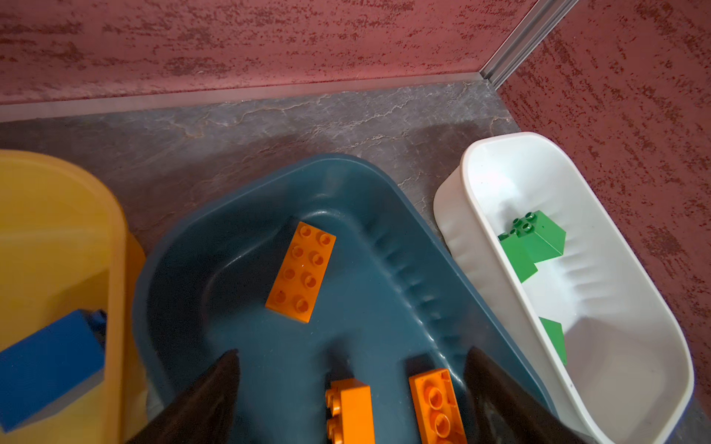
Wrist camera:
Sorting detections by x descending, would the yellow tub seen at (72, 258) come after or before an object sitting exactly at the image centre?
A) after
B) before
A)
Where would the yellow tub seen at (72, 258) land, bottom or top, once the image is given a quarter-turn clockwise?
A) top
B) bottom
A)
